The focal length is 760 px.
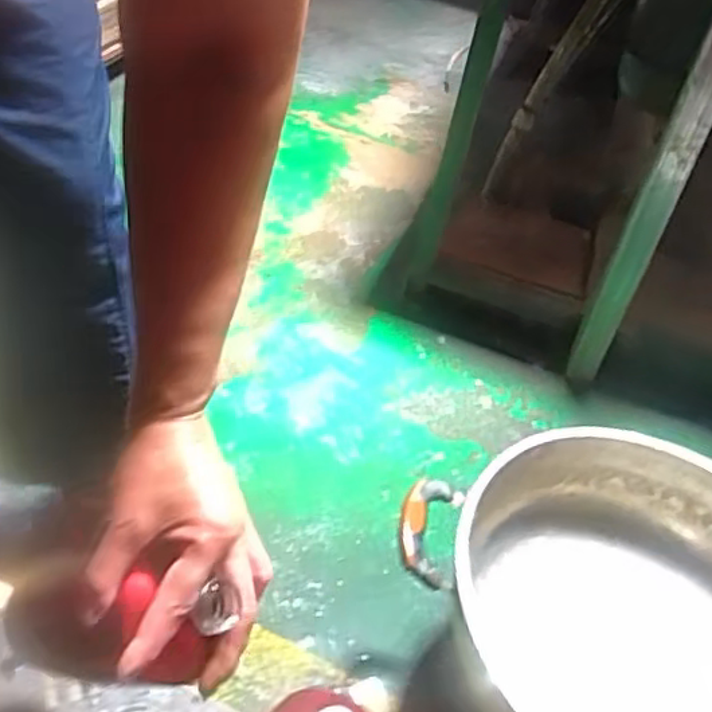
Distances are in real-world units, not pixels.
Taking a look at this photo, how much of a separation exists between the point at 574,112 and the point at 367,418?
2.666 ft

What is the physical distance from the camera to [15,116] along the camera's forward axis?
455mm

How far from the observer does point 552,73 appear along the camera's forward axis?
4.188ft

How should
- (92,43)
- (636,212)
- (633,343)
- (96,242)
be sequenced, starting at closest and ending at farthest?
(92,43) < (96,242) < (636,212) < (633,343)

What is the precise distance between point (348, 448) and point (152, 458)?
0.58 m

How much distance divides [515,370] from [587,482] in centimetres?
29.4

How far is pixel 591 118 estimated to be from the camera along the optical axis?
1451 millimetres

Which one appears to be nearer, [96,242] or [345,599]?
[96,242]

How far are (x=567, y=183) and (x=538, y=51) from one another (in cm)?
50.7

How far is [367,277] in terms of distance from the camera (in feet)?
4.05

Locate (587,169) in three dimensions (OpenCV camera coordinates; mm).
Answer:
(403, -337, 1365)

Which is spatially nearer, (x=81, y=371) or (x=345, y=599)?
(x=81, y=371)

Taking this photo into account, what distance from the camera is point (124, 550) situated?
16.78 inches

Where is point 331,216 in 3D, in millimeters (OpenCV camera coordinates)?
(-47, -254, 1342)

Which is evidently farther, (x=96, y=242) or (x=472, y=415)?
(x=472, y=415)

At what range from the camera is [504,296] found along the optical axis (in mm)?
1192

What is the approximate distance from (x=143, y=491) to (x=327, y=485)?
54.4 centimetres

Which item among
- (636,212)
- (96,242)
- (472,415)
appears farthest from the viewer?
(472,415)

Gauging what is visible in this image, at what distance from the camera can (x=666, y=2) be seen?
3.399 feet

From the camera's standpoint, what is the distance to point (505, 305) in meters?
1.18

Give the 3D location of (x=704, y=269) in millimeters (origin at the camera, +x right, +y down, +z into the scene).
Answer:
(616, -169, 1440)

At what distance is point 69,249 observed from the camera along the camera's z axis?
0.68 metres

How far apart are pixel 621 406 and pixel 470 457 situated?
0.23 meters
